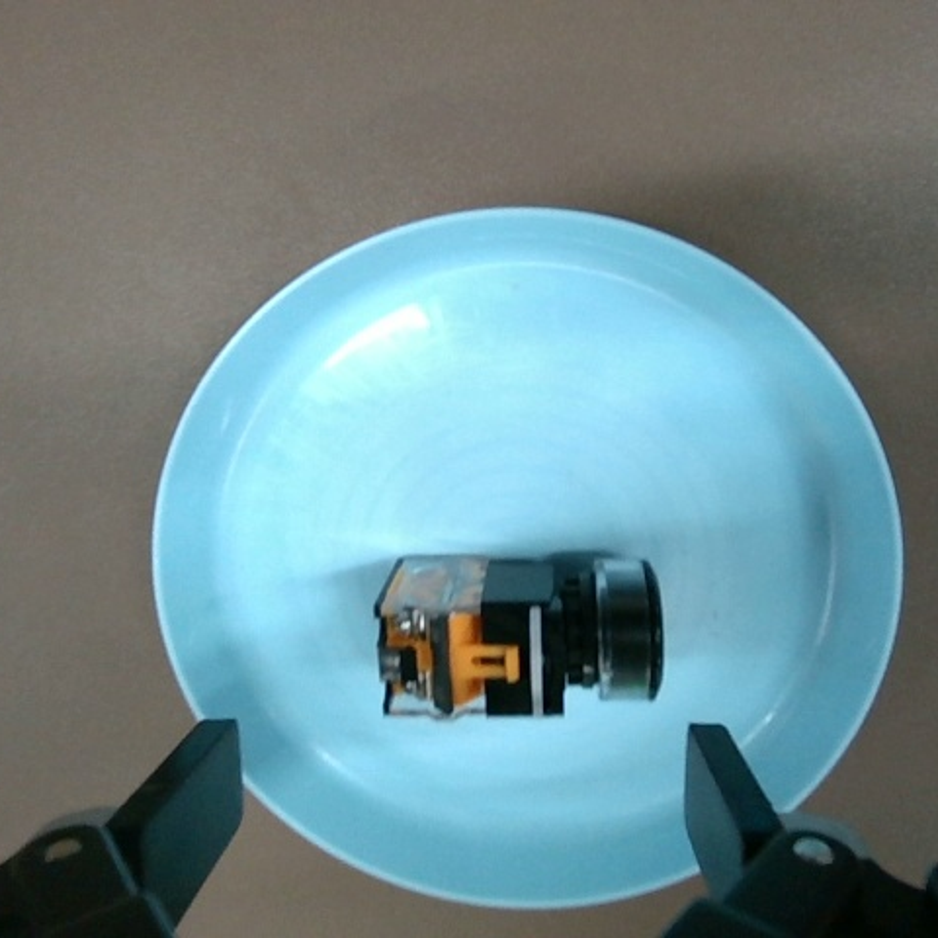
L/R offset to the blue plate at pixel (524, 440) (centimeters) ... right: 1.4
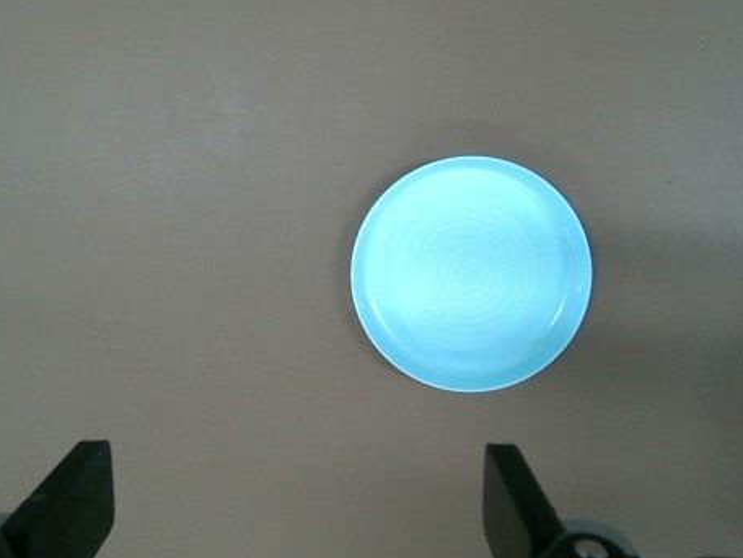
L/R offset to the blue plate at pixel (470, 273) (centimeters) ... right: 11.6
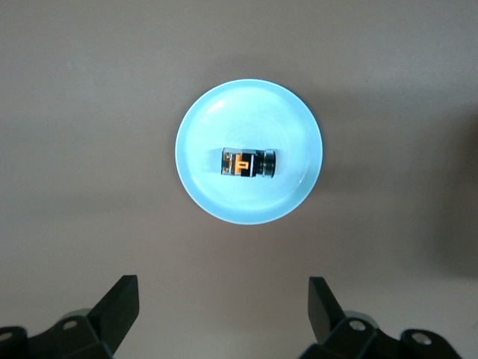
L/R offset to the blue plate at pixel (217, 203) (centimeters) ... left: 2.2
